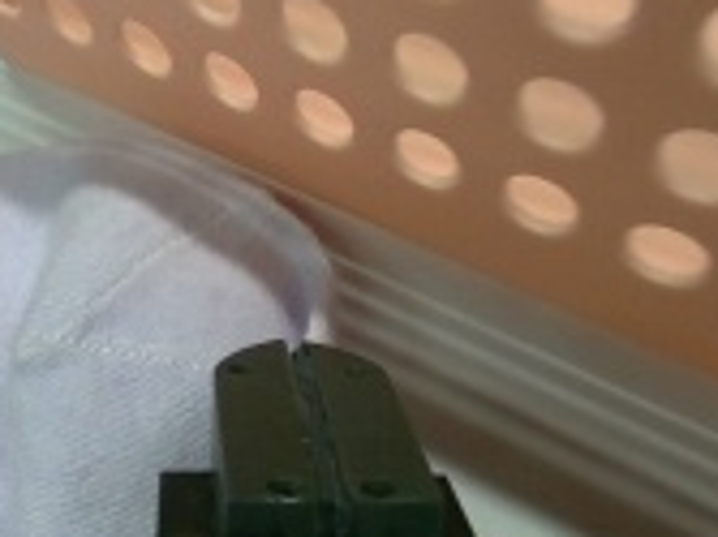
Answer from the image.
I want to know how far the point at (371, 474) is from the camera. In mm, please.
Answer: 78 mm
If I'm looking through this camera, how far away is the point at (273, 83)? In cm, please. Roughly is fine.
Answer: 12 cm
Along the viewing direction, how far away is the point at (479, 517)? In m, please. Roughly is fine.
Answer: 0.12 m
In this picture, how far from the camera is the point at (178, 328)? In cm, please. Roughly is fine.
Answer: 10 cm
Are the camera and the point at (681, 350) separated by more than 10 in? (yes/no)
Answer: No
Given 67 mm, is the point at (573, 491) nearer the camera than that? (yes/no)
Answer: No
